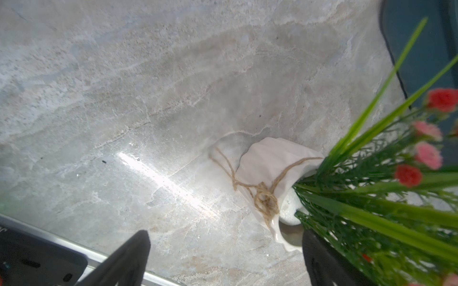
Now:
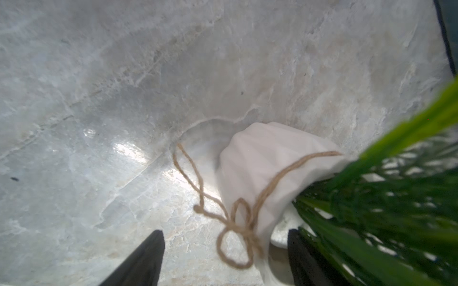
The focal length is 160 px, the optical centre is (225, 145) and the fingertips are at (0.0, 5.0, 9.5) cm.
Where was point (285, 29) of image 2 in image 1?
[291, 76]
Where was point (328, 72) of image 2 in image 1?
[319, 106]
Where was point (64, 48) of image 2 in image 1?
[154, 80]
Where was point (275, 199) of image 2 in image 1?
[285, 181]
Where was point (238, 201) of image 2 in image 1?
[261, 183]
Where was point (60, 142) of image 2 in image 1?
[138, 139]
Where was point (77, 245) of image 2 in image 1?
[131, 218]
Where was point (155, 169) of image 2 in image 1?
[195, 164]
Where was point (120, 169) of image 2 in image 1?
[172, 162]
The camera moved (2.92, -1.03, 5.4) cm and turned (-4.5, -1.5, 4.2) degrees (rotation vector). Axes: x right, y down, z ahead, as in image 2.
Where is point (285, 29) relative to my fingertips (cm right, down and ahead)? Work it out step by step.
Same point in image 1: (291, 76)
Lens distortion: small
Without the rotation = (291, 76) rotated by (4.5, 1.5, -4.2) degrees = (293, 55)
Disparity in y = 55 - 29 = 26 px
Pixels from centre = 55 - 145 = -90 px
Depth = (focal length * move down - pixels from centre * move ahead) / disparity = (160 * (-1.03) - (-90) * 5.4) / 26 = (-164.8 - (-486)) / 26 = 321.2 / 26 = 12.4 cm
Right of the camera: about 4.6 cm
Down from the camera: about -8.4 cm
From the fingertips = (right, down, depth) - fingertips = (4.6, -8.4, 12.4) - (0.0, 5.0, 9.5) = (4.6, -13.4, 2.9) cm
Would closing now pinch that exact spot? no
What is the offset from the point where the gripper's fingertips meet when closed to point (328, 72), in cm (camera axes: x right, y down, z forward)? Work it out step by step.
Same point in image 1: (319, 106)
Lens distortion: small, but non-square pixels can throw off triangulation
Estimated depth: about 15.0 cm
Right of the camera: about 9.6 cm
Down from the camera: about -6.4 cm
From the fingertips = (right, down, depth) - fingertips = (9.6, -6.4, 15.0) - (0.0, 5.0, 9.5) = (9.6, -11.4, 5.5) cm
Would closing now pinch that exact spot? no
